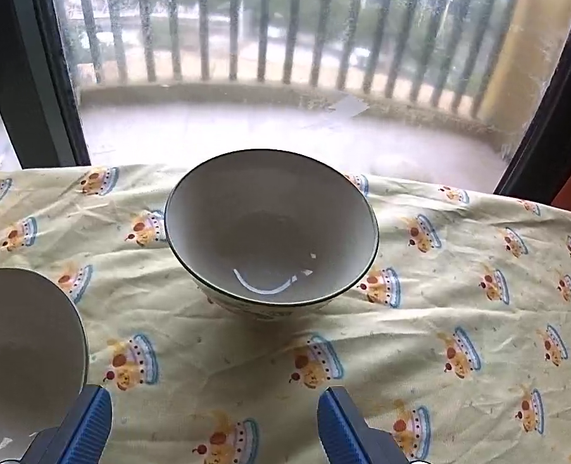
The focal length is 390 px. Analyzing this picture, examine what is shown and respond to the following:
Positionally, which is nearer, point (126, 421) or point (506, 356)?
point (126, 421)

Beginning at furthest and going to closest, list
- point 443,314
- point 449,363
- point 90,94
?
point 90,94 → point 443,314 → point 449,363

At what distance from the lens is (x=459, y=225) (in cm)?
36.2

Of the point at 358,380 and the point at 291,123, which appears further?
the point at 291,123

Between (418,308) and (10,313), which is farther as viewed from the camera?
(418,308)

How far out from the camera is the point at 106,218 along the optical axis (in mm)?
301

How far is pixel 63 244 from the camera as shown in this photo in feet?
0.91

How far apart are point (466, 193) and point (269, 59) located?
29.5cm

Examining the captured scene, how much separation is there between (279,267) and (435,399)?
144 millimetres

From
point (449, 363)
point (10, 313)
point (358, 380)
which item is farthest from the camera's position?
point (449, 363)

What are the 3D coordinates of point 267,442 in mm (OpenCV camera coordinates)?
(-7, 121, 203)

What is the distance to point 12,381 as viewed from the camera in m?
0.17

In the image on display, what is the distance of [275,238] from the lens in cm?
27.4

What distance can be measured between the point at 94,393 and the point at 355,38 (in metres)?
0.51

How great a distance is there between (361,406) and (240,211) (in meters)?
0.15

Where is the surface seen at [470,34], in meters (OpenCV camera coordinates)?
(0.266, -0.280, 0.452)

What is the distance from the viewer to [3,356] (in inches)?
6.95

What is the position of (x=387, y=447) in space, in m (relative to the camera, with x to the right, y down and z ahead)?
(0.027, 0.050, 0.082)

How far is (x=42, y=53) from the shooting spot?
0.39 m

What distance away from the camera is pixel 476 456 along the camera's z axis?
0.21 m

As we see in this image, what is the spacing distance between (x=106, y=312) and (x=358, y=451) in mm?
217

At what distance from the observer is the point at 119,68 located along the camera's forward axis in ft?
1.54

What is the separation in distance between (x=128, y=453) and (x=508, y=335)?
301mm
